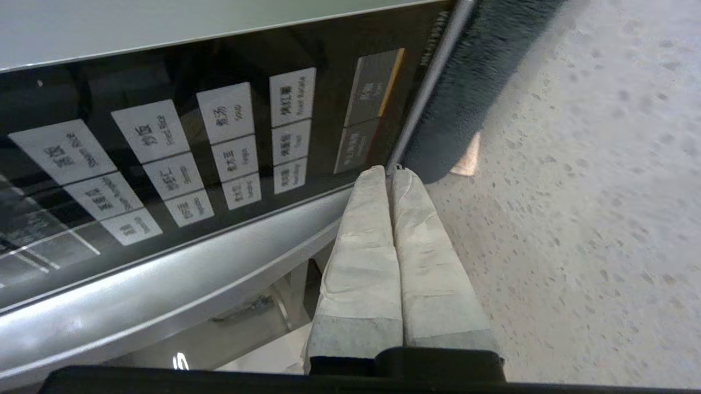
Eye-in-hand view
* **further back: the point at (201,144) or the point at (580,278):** point at (580,278)
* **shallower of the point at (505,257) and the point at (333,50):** point at (333,50)
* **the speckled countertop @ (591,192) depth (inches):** 4.7
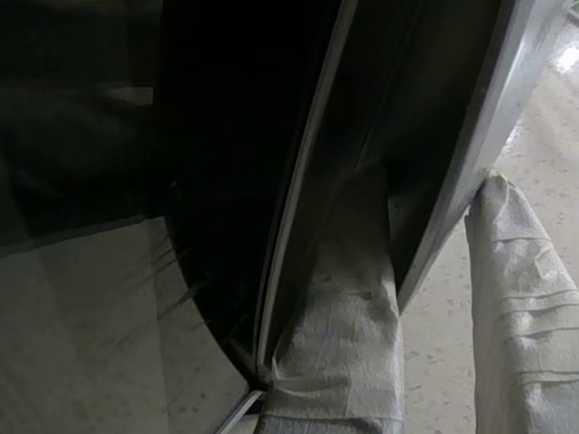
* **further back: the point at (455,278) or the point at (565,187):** point at (565,187)
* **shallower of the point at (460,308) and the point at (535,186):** point at (460,308)
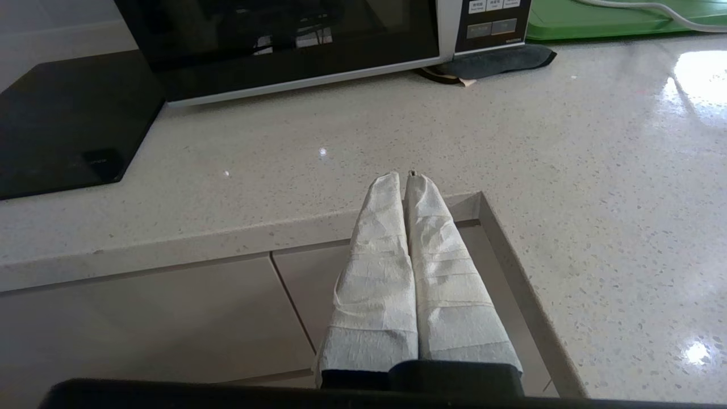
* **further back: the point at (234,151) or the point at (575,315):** point at (234,151)
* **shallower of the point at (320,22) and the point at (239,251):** point at (239,251)
